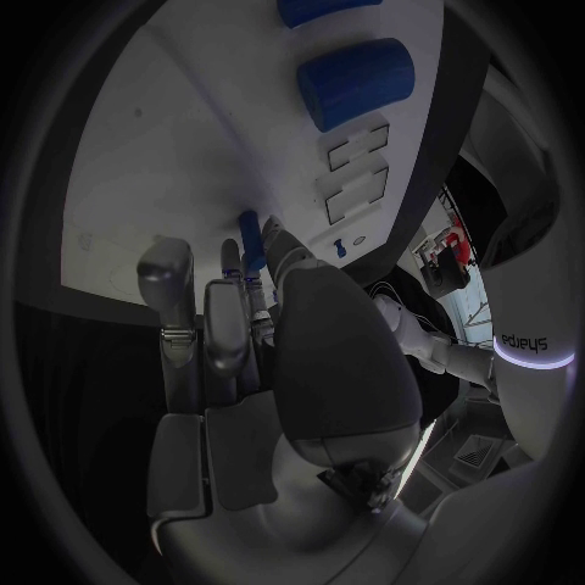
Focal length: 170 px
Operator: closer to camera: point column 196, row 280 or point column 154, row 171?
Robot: The closer one is point column 154, row 171.
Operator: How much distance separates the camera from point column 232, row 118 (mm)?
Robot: Roughly 71 mm.
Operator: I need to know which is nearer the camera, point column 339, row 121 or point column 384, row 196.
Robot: Point column 339, row 121, I think.
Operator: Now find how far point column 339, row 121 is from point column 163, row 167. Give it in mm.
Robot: It comes to 95 mm.
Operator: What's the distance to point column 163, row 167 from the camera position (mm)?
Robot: Estimated at 65 mm.
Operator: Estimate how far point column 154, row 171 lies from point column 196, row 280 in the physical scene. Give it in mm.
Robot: About 134 mm apart.
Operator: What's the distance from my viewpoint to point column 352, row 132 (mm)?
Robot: About 94 mm.
